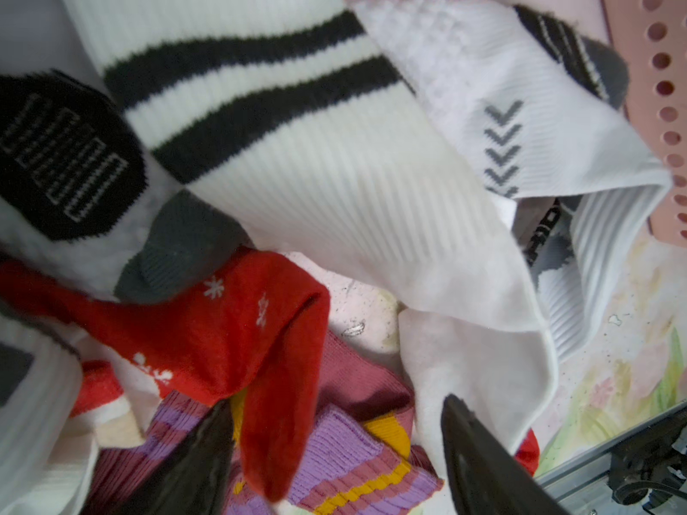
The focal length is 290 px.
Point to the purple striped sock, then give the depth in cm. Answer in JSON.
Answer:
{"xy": [345, 445], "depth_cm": 17.1}

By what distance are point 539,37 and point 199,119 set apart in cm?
14.6

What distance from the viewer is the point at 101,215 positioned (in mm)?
90

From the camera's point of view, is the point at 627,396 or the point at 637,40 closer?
the point at 637,40

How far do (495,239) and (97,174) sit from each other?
118 millimetres

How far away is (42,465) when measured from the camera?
8.5 centimetres

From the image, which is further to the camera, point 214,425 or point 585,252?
point 585,252

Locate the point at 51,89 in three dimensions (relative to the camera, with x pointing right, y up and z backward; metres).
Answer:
(-0.085, 0.046, -0.081)

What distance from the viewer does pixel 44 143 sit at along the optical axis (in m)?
0.083

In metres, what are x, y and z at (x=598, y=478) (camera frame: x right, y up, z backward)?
(0.262, -0.212, -0.307)

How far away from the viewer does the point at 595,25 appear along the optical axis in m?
0.166

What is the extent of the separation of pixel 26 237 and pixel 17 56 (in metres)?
0.049

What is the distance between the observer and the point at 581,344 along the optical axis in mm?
178

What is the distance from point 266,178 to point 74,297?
0.090 meters

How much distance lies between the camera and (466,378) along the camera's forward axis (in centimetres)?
14.7

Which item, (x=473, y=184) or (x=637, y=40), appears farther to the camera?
(x=637, y=40)

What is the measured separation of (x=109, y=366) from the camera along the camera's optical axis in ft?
0.358

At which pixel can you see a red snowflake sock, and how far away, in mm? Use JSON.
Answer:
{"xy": [217, 321], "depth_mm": 124}

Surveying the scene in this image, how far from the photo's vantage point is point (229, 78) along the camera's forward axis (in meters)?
0.067
